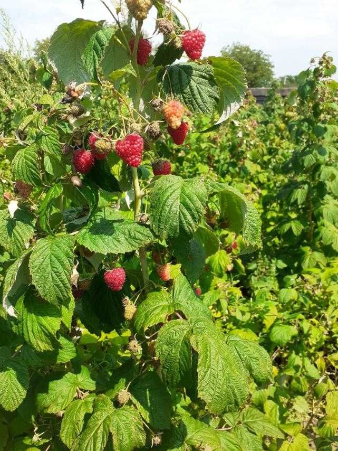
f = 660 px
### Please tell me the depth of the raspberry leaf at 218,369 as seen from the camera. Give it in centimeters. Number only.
51.9

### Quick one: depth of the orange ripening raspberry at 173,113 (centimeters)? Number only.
51.1

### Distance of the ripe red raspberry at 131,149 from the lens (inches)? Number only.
20.1

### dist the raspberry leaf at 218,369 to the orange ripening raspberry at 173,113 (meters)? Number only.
0.202

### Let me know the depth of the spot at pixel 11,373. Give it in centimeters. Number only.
59.6

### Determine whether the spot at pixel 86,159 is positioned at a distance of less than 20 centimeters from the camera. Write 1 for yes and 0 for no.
0

